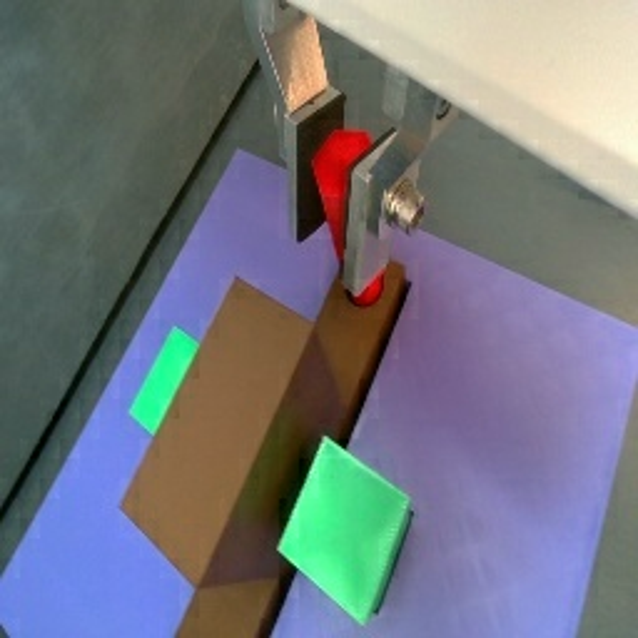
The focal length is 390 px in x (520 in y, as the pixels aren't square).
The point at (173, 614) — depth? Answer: 17.2 cm
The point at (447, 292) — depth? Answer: 19.1 cm
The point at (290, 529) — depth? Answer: 12.0 cm
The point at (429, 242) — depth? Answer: 20.2 cm
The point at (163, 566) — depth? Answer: 18.0 cm
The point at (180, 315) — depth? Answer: 22.2 cm
